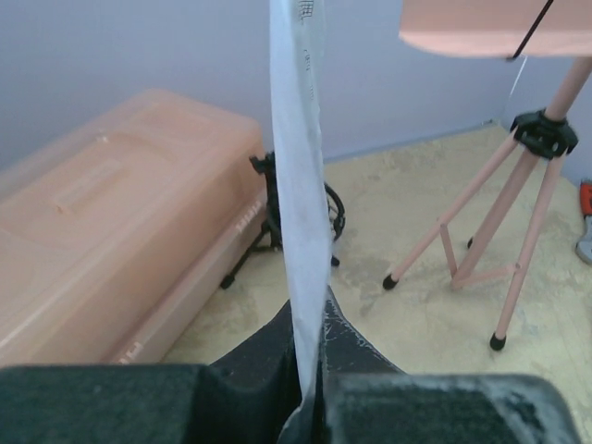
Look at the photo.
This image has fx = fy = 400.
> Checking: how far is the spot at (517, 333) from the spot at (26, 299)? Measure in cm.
Straight line: 59.6 centimeters.
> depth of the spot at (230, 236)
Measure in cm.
53.2 centimeters.
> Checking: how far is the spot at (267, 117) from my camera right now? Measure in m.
Maybe 0.732 meters.
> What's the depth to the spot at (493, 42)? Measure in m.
The camera is 0.235 meters from the spot at (493, 42).
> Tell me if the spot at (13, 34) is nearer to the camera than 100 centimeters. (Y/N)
Y
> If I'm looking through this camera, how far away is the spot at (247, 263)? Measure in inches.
Somewhere near 25.2 inches.
